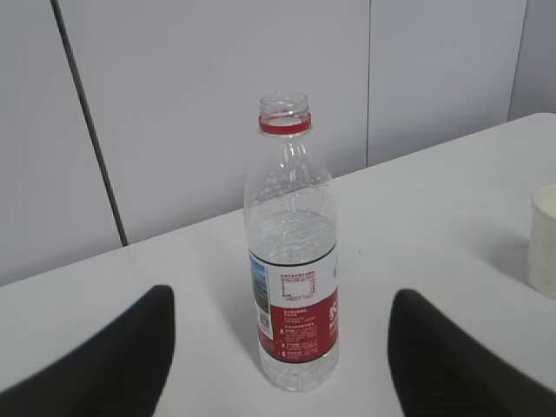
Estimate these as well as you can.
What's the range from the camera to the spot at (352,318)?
37.9 centimeters.
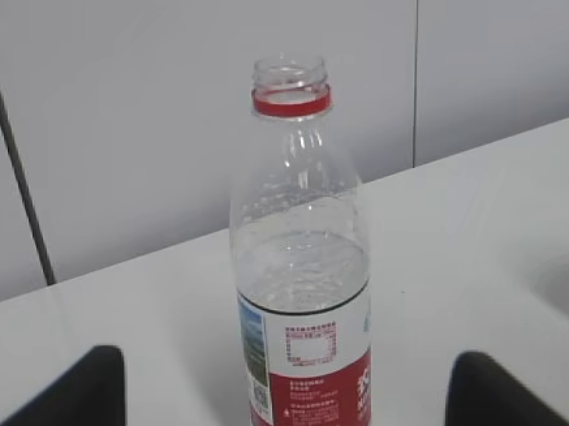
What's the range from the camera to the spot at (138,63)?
51.5 centimeters.
